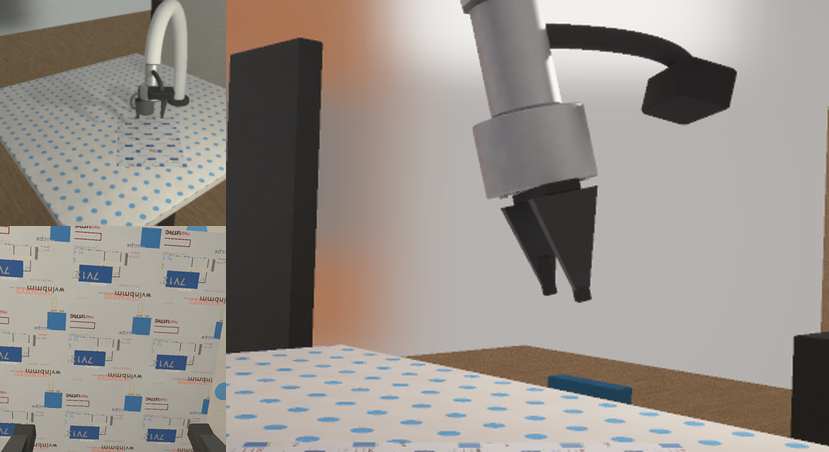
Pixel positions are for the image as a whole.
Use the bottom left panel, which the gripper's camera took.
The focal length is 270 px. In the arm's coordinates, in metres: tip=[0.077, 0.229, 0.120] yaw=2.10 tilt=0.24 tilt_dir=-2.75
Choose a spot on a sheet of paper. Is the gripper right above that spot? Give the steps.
Sheet of paper: pixel (89, 332)
Spot straight below the gripper: (96, 353)
Error right in the picture: about -0.005 m
Error up in the picture: about 0.017 m
Picture right, in the arm's axes = (cos(yaw), sin(yaw)) = (cos(2.10), sin(2.10)) = (-0.505, 0.863)
Picture up, in the arm's axes = (-sin(yaw), cos(yaw)) = (-0.863, -0.505)
Move = error right * picture right + error up * picture up = -0.005 * (-0.505, 0.863) + 0.017 * (-0.863, -0.505) = (-0.012, -0.013) m
New position = tip + move = (0.077, 0.229) + (-0.012, -0.013) = (0.065, 0.216) m
Distance to move = sqrt((-0.012)^2 + (-0.013)^2) = 0.018 m
Lined up (within 0.02 m)? 0.018 < 0.02, so yes
